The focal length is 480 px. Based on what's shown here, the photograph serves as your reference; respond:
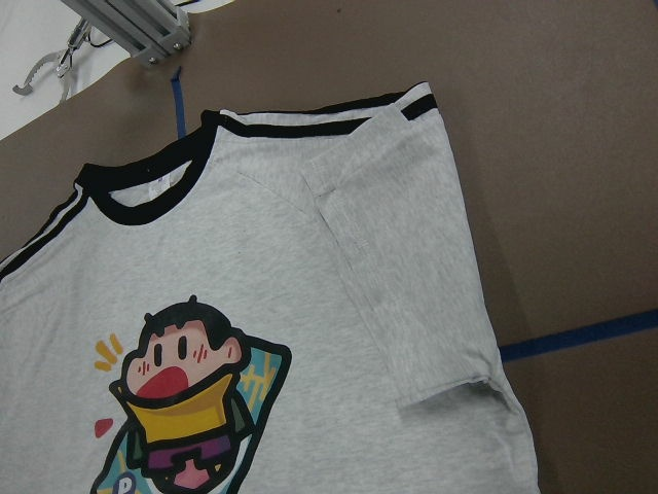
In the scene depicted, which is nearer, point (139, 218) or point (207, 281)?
point (207, 281)

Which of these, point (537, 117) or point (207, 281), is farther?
point (207, 281)

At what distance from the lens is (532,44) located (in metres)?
0.346

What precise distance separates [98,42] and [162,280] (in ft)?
1.713

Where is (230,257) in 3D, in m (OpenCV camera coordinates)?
(-0.086, 0.011, 0.411)

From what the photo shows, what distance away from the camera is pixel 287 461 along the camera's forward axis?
0.344m

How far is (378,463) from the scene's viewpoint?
318 millimetres

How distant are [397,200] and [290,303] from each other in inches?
4.56

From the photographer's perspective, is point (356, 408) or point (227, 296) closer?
point (356, 408)

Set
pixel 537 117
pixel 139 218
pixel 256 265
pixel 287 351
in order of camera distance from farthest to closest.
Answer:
1. pixel 139 218
2. pixel 256 265
3. pixel 287 351
4. pixel 537 117

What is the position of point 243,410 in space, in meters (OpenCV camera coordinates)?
(-0.068, 0.128, 0.369)

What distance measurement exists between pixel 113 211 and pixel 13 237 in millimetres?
162

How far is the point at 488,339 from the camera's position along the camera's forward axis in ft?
0.979

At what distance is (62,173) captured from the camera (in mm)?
541

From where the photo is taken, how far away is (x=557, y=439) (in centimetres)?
28.1

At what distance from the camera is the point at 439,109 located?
0.364 meters

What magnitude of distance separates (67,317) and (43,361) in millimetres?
50

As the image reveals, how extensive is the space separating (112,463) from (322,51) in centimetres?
40.4

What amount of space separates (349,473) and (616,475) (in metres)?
0.161

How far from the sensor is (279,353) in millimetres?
369

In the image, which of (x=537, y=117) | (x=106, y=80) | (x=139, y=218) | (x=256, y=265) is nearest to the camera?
(x=537, y=117)

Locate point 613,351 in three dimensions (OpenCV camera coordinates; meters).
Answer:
(0.167, 0.063, 0.280)

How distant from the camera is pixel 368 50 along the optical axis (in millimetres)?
406
